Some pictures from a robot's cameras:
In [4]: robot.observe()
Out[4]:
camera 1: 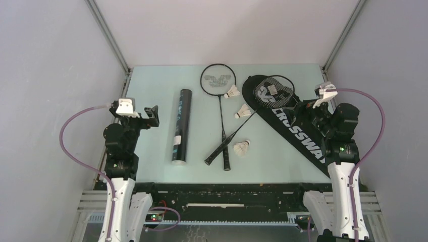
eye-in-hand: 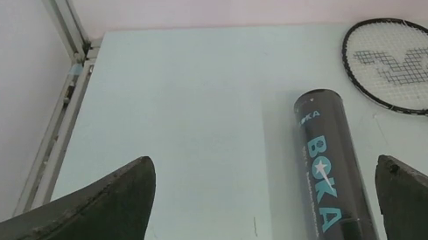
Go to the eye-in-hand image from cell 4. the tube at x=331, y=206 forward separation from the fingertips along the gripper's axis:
3.8 inches
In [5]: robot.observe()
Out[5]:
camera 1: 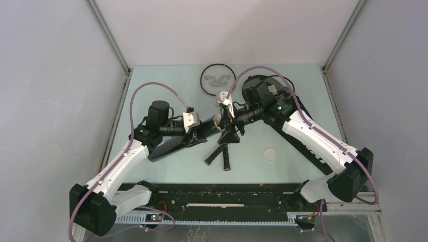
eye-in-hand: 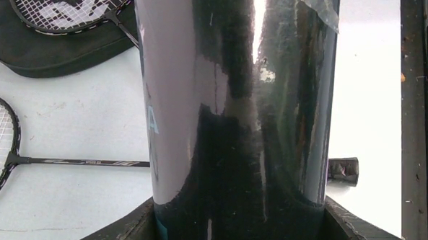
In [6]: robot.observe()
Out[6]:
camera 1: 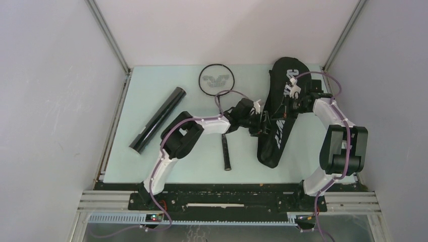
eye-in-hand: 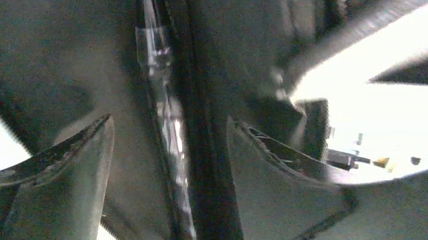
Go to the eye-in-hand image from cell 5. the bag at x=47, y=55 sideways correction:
left by 10.6 inches
